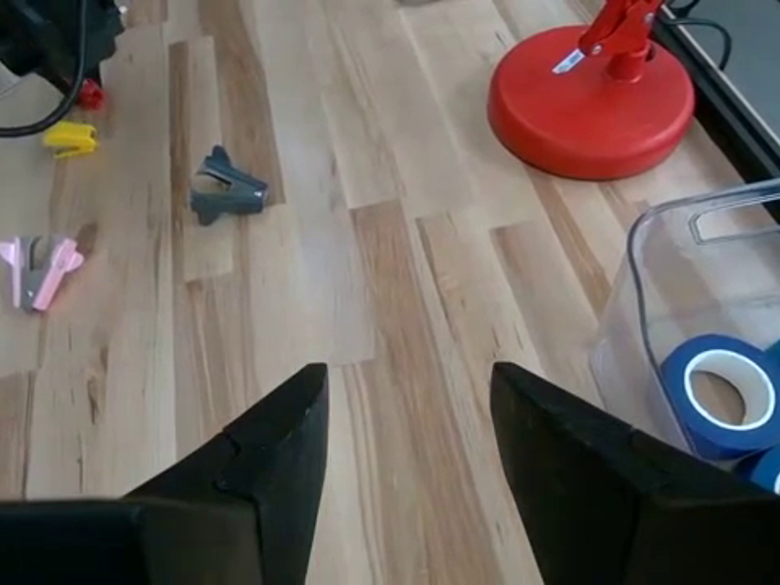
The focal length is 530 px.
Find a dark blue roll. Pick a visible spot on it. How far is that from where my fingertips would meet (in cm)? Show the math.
Where the fingertips would meet: at (417, 382), depth ≈ 10.9 cm
Dark blue roll: at (717, 355), depth ≈ 27.9 cm
Ahead = object depth − fingertip depth = 27.9 − 10.9 = 17.0 cm
Right of the fingertips ≈ 17.7 cm
Down from the fingertips ≈ 1.5 cm
Straight-line distance = √(ahead² + right² + down²) = √(17.0² + 17.7² + 1.5²) = 24.6 cm
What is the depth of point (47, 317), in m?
0.363
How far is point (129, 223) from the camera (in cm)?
39.9
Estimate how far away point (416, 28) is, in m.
0.485
